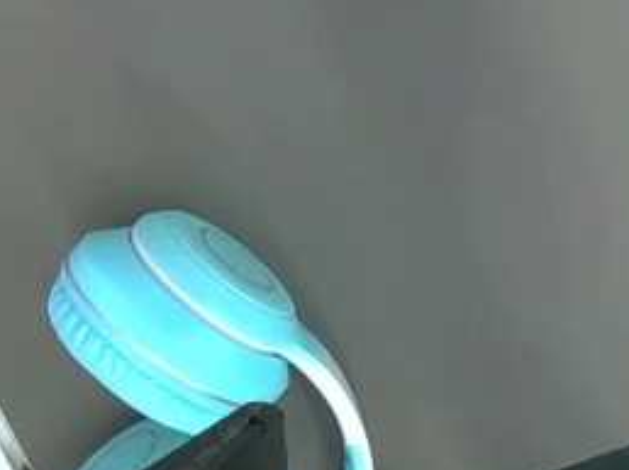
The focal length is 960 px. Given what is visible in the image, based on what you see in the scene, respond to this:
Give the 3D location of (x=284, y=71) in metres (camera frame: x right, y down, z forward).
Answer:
(-0.010, -0.062, 0.374)

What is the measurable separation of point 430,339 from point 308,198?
0.075 metres

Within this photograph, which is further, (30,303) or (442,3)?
(30,303)

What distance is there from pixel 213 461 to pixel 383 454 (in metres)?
0.286

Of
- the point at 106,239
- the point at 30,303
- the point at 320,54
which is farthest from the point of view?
the point at 30,303

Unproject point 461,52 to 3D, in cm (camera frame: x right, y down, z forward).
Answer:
(5.6, -6.9, 36.1)

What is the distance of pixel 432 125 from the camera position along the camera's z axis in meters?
0.368

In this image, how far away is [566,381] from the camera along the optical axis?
1.238 feet

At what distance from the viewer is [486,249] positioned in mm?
373

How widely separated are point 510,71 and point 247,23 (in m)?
0.101

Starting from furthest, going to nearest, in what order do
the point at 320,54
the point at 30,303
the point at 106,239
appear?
the point at 30,303, the point at 320,54, the point at 106,239

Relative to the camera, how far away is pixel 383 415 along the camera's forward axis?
1.289 ft

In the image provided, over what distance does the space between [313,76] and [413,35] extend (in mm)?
41

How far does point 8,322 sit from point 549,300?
22.1cm

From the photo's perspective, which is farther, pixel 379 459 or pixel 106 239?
pixel 379 459

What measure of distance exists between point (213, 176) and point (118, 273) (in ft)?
0.245

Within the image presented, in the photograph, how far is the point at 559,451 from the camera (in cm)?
38.3

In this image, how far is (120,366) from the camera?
322 millimetres

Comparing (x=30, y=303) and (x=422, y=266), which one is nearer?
(x=422, y=266)

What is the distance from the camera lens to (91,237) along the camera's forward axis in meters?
0.345

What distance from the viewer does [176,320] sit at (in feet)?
1.051

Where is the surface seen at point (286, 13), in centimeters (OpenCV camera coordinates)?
(-0.9, -8.3, 37.0)

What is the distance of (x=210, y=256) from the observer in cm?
33.5
